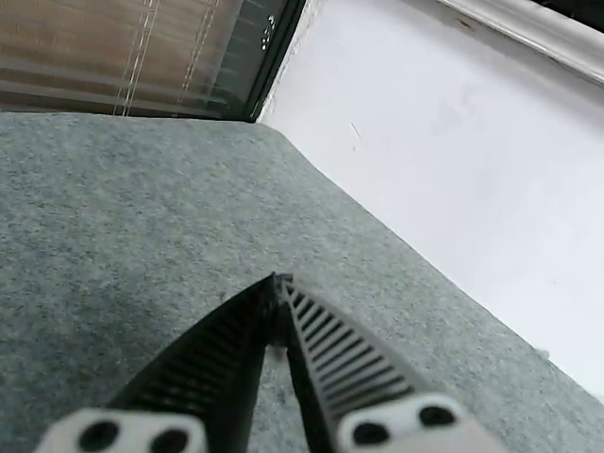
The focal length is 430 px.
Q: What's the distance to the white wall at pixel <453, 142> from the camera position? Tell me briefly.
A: 47.3 centimetres from the camera.
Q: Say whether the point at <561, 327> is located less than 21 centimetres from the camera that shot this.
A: No.
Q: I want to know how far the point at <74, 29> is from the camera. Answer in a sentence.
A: I'd say 41.0 centimetres.
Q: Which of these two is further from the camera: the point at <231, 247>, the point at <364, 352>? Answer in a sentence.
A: I think the point at <231, 247>.
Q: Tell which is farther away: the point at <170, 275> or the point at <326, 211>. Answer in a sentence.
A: The point at <326, 211> sits farther back.
